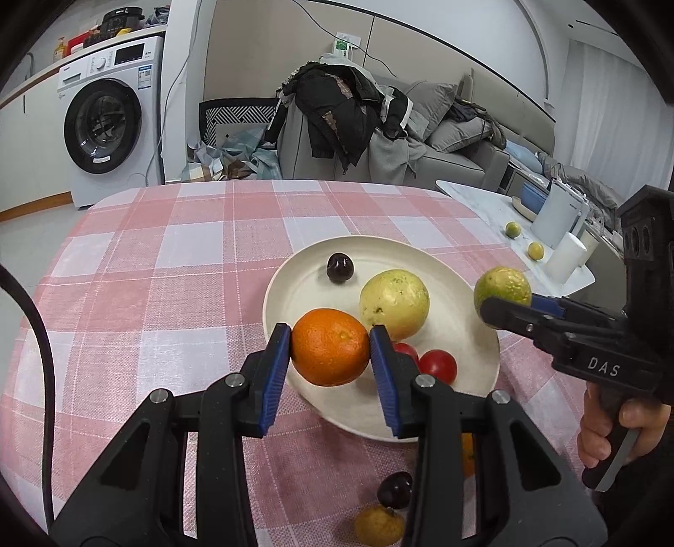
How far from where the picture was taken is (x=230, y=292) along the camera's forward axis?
21.1 centimetres

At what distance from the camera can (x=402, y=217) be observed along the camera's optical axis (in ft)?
1.215

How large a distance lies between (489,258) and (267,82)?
5.334ft

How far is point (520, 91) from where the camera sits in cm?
161.1

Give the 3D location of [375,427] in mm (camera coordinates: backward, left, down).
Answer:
(-136, -28, 101)

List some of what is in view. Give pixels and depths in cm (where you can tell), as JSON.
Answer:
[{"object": "tablecloth", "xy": [169, 295], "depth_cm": 19.3}, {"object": "plate", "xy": [485, 370], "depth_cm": 16.8}, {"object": "dark cherry", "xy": [340, 267], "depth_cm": 22.7}, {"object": "small tan fruit", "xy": [379, 526]}, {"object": "orange", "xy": [331, 347], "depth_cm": 10.9}]

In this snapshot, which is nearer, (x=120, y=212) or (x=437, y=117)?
(x=120, y=212)

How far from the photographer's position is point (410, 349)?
0.536 feet

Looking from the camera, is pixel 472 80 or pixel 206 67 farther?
pixel 472 80

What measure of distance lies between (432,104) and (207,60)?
4.515 ft

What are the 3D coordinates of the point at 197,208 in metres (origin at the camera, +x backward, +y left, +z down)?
(-0.298, 0.171, -0.071)

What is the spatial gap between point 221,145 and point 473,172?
1.563 meters

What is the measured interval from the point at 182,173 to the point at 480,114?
5.582 feet

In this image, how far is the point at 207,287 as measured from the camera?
210 millimetres

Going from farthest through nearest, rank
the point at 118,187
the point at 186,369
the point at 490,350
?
the point at 118,187 → the point at 490,350 → the point at 186,369

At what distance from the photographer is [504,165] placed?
4.248 ft

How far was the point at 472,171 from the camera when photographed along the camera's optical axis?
1268mm

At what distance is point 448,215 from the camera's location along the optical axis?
416 mm
